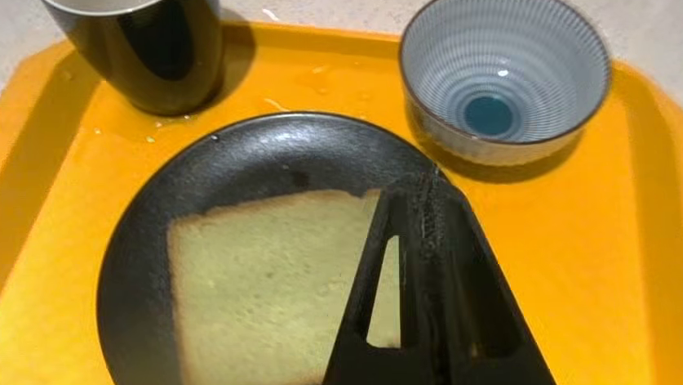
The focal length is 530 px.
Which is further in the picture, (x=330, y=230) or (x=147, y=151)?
(x=147, y=151)

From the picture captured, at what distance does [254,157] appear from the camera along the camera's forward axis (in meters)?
0.31

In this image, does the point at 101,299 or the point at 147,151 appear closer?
the point at 101,299

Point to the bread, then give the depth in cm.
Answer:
[253, 293], 25.8 cm

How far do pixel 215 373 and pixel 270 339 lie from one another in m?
0.03

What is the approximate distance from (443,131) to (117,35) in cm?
17.3

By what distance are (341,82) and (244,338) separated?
183 mm

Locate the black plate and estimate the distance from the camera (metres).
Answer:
[139, 308], 0.269 metres

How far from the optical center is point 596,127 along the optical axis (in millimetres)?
323

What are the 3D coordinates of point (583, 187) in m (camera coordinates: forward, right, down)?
(0.305, 0.144, -0.003)

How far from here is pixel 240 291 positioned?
0.848 ft

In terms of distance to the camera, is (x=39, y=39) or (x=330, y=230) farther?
(x=39, y=39)

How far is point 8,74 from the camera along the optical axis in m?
0.37

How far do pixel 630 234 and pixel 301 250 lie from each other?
18.6 centimetres

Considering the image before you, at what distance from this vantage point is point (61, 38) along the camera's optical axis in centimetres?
38.2

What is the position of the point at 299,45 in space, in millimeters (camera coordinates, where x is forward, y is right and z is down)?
(360, -28, -98)

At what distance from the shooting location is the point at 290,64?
0.36 metres

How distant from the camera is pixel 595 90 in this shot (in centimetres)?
26.7

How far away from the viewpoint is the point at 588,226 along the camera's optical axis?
29.3cm
